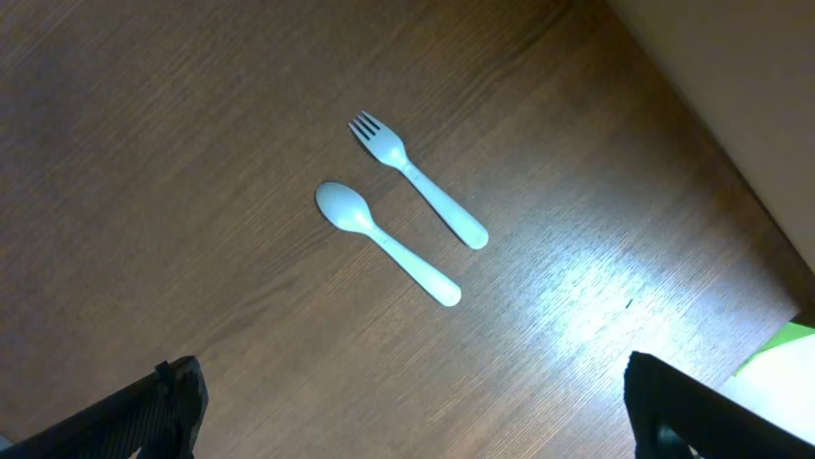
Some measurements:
Side of the fork located at (x=375, y=134) with respect to the end effector: left or right?

left

How far ahead of the fingertips is the fork located at (x=375, y=134), measured along the gripper's pointing direction? A rough figure will do.

approx. 28 centimeters

